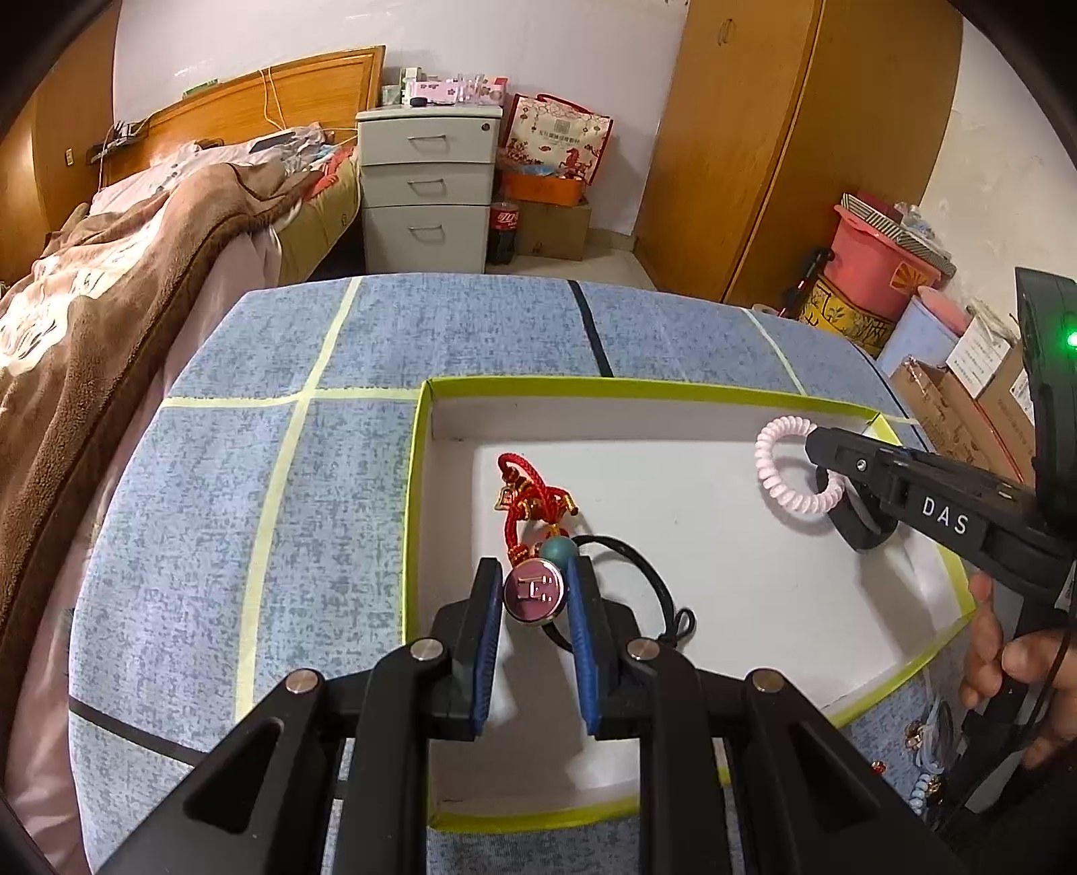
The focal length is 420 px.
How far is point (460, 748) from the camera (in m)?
0.102
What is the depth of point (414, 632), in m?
0.100
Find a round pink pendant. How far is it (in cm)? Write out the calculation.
Pixel: (532, 593)
Opposite edges: (534, 558), (534, 624)
Size in pixels = 624 − 558 = 66 px
Actual size ≈ 1.9 cm
Depth = focal length × actual size ÷ size in pixels = 420 × 1.9 ÷ 66 = 12.1 cm
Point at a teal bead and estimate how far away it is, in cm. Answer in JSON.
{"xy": [559, 548], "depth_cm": 12.4}
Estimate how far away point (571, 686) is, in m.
0.119
